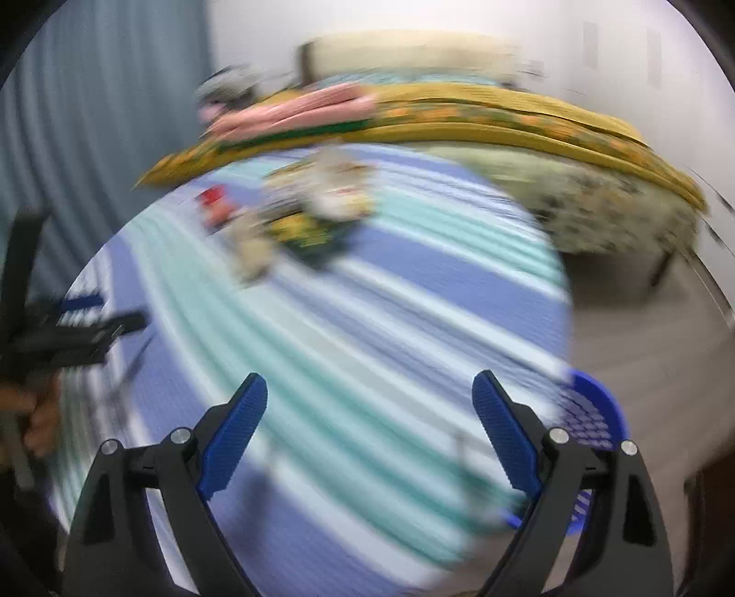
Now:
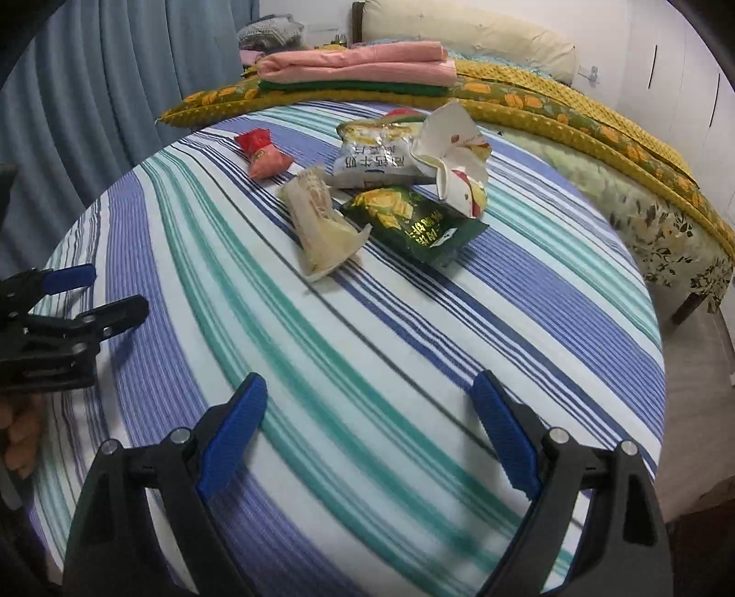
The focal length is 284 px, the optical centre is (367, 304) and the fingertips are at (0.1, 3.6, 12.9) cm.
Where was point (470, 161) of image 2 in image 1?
[351, 180]
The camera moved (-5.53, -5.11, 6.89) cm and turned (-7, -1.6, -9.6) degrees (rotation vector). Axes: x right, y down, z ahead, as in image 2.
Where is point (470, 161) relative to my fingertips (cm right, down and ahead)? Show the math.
Match in image 1: (351, 180)
Lens distortion: too large to triangulate
Estimated depth ≈ 17.7 cm
Right of the camera ≈ 7.5 cm
Down from the camera ≈ -10.4 cm
From the fingertips = (right, down, depth) - fingertips = (7.5, -10.4, 17.7) - (0.1, 3.6, 12.9) = (7.4, -14.0, 4.8) cm
Between the fingers? no
